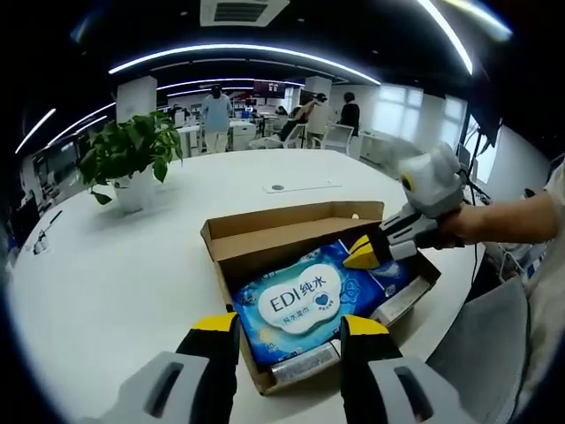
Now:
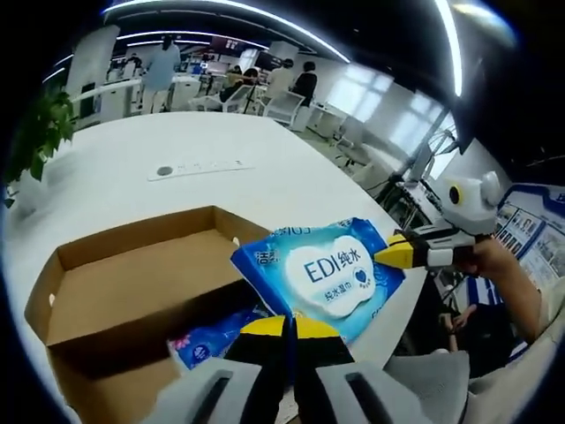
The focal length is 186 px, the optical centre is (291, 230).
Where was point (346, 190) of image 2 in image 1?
hidden
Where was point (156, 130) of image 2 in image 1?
[250, 162]
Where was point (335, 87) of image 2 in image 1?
[376, 112]
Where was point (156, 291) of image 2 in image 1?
[324, 230]
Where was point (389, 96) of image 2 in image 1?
[425, 109]
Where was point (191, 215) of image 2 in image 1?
[319, 206]
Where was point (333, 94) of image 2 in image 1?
[375, 119]
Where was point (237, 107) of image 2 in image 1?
[295, 145]
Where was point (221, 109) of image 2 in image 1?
[283, 147]
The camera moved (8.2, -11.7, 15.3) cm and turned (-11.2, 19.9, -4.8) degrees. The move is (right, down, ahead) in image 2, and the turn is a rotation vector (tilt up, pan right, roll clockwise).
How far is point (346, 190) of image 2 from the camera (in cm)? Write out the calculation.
In image 1: hidden, so can't triangulate
Estimated depth ~ 65.4 cm
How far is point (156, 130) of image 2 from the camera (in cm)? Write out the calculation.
In image 1: (250, 162)
Lens distortion: too large to triangulate
Estimated depth ~ 46.9 cm
